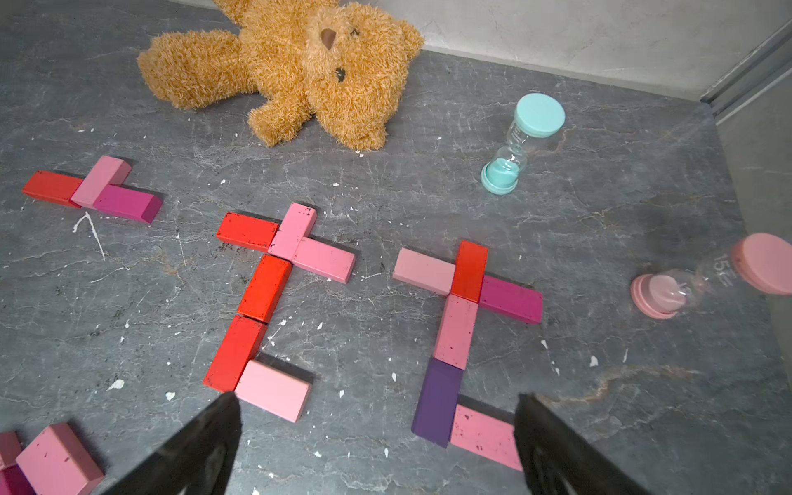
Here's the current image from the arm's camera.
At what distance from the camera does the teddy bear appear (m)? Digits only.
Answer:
0.283
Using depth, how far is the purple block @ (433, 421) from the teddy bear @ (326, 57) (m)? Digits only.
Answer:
0.338
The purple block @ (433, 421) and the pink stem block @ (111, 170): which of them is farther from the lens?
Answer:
pink stem block
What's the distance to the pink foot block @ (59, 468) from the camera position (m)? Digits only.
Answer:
0.220
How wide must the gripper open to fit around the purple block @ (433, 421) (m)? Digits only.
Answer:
0.032
